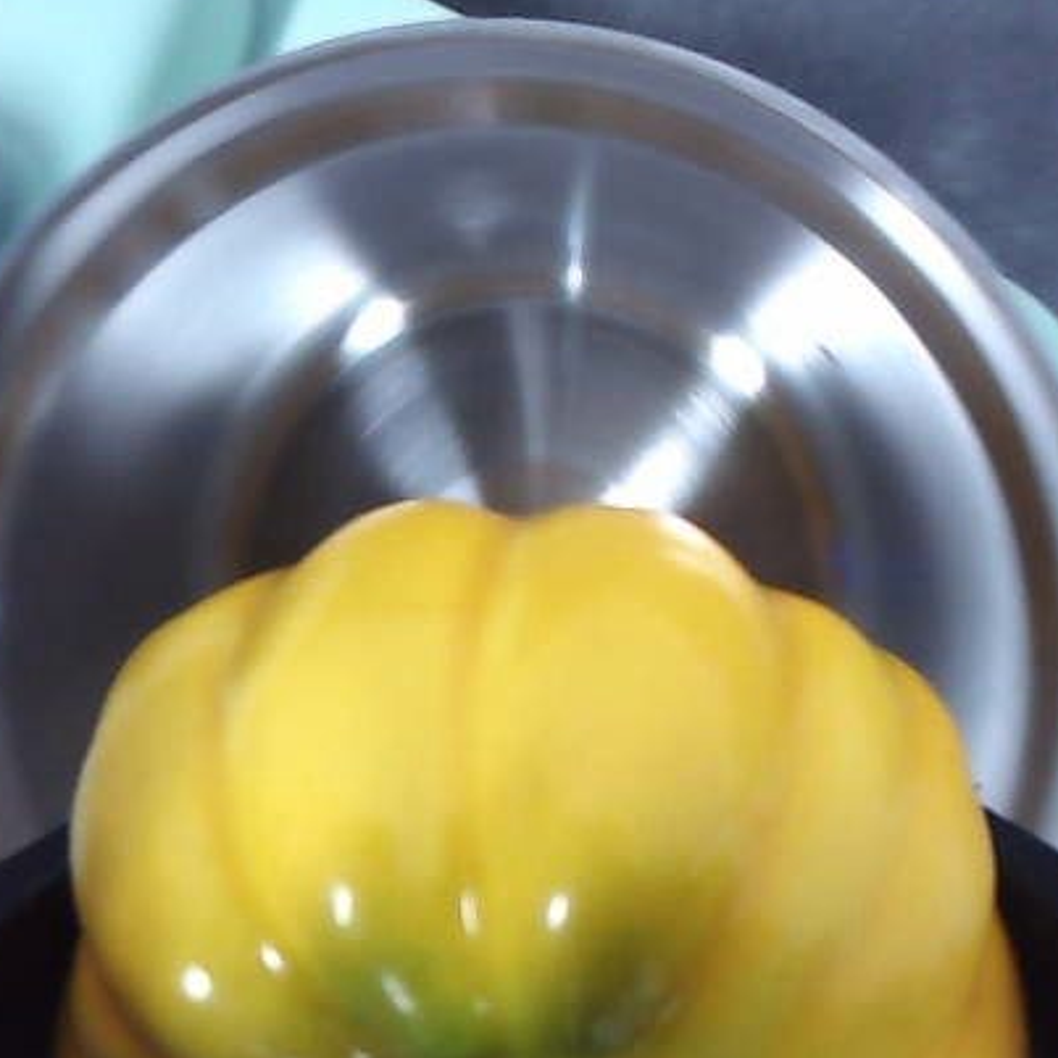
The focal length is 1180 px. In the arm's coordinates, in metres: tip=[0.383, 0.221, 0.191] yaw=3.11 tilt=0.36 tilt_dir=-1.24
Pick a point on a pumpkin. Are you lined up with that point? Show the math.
Pumpkin: at (532, 851)
Where the gripper would land: (538, 841)
Gap right in the picture ≈ 0.005 m
Gap up in the picture ≈ 0.012 m
Picture right, in the arm's axes = (cos(yaw), sin(yaw)) = (cos(3.11), sin(3.11)) = (-1.000, 0.032)
Picture up, in the arm's axes = (-sin(yaw), cos(yaw)) = (-0.032, -1.000)
Move = gap right × picture right + gap up × picture up = 0.005 × (-1.000, 0.032) + 0.012 × (-0.032, -1.000) = (-0.005, -0.012) m
New position = tip + move = (0.383, 0.221) + (-0.005, -0.012) = (0.378, 0.209) m
Distance to move = √((-0.005)² + (-0.012)²) = 0.013 m
Lined up (within 0.02 m)? 0.013 < 0.02, so yes
